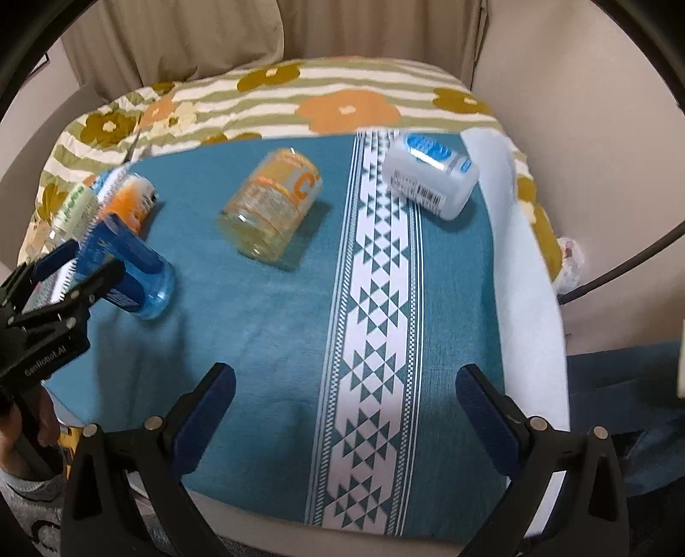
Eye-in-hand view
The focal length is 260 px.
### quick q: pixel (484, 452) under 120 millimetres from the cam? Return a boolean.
False

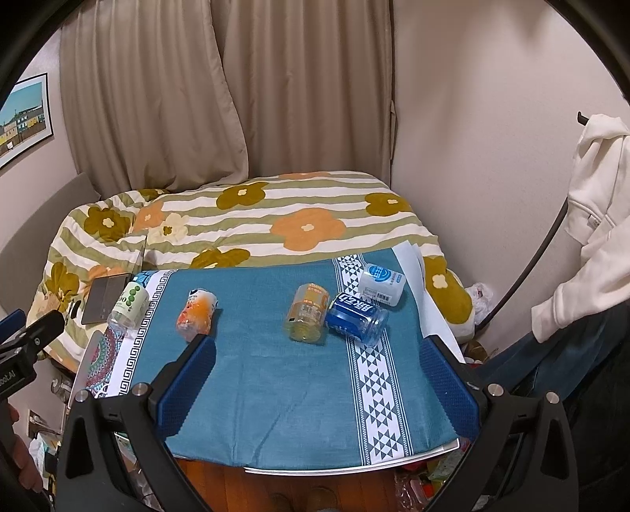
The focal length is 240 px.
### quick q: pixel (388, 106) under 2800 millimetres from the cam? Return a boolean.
True

